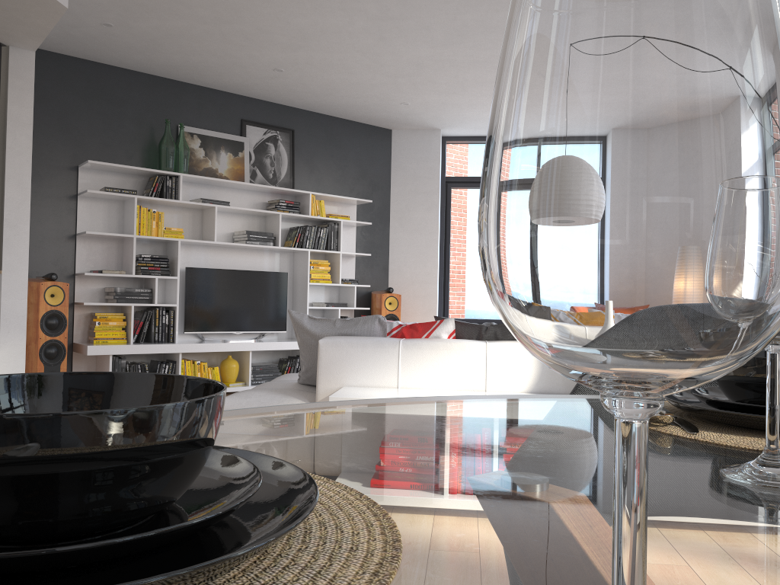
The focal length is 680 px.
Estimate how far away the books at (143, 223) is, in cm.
610.0
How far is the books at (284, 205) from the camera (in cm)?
702.9
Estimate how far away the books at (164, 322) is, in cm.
621.5
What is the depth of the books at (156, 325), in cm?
619.7
